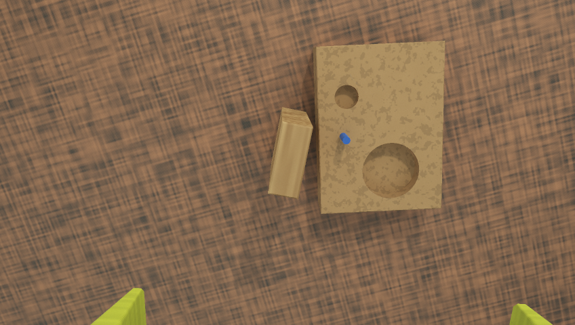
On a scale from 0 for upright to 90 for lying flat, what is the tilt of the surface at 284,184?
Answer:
90 degrees
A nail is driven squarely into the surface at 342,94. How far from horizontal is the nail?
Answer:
90 degrees
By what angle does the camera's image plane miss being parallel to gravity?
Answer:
78 degrees
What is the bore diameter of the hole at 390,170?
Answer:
4cm
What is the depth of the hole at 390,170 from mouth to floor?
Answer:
1cm
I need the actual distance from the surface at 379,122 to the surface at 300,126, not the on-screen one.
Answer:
7cm
